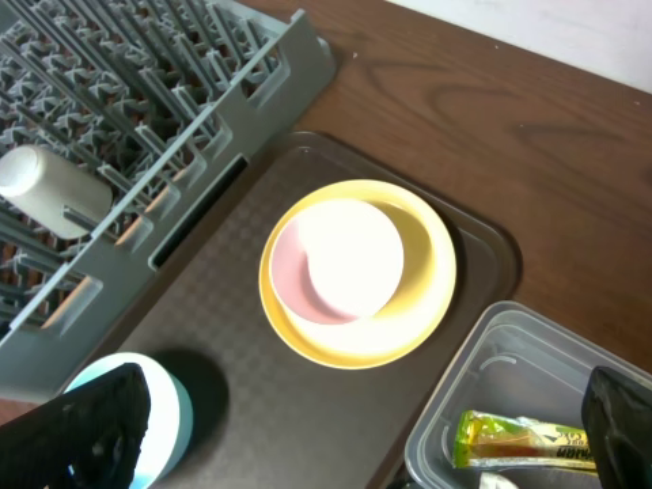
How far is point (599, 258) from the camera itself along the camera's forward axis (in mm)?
386

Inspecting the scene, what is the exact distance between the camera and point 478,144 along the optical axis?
0.46 m

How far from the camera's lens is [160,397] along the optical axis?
15.92 inches

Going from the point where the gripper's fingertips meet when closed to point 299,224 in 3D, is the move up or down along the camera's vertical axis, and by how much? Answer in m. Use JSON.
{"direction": "up", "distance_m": 0.053}

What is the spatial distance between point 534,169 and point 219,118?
318 millimetres

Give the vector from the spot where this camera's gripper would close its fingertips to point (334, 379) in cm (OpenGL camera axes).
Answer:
(0.1, -8.6, -30.0)

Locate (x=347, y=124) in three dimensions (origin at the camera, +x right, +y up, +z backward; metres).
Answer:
(0.025, 0.138, -0.503)

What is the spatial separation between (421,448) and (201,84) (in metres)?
0.49

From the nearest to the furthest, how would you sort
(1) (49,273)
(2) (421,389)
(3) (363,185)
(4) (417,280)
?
(2) (421,389), (4) (417,280), (3) (363,185), (1) (49,273)

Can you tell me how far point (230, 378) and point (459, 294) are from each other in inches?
8.93

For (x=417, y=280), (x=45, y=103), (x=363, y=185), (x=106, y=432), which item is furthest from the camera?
(x=45, y=103)

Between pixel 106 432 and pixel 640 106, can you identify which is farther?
pixel 640 106

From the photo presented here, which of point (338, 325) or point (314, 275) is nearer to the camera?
point (338, 325)

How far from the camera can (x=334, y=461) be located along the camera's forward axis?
1.215ft

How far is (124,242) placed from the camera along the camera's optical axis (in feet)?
1.38

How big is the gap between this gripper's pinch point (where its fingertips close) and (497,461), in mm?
294

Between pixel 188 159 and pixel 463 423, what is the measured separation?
1.139 ft

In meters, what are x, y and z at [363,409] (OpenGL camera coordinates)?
(0.033, -0.143, -0.380)

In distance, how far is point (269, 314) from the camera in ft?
1.35

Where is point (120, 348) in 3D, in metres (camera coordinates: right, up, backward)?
(-0.203, -0.103, -0.454)

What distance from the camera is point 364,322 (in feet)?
1.32

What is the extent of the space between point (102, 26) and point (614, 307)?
2.323ft

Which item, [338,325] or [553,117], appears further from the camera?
[553,117]

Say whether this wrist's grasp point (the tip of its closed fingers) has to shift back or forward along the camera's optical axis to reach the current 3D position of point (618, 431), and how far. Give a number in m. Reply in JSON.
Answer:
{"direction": "back", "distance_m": 0.017}

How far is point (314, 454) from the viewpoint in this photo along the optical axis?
37.6cm

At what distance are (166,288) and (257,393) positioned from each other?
148 mm

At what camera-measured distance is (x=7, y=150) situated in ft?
1.85
